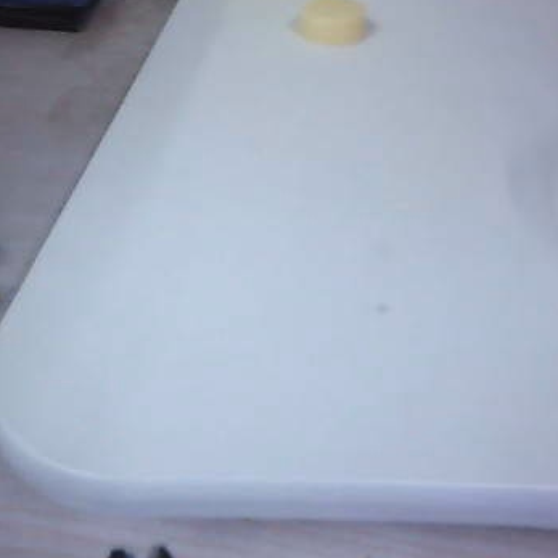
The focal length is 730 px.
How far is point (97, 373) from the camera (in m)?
0.21
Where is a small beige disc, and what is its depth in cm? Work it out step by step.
Position in the image: (328, 20)
Edges: (298, 20), (367, 20)
Size in pixels = 367 - 298 = 69 px
True size ≈ 3.4 cm
Depth = focal length × true size / size in pixels = 730 × 3.4 / 69 = 36.0 cm
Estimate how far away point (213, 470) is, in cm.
18.7
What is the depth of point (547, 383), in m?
0.20
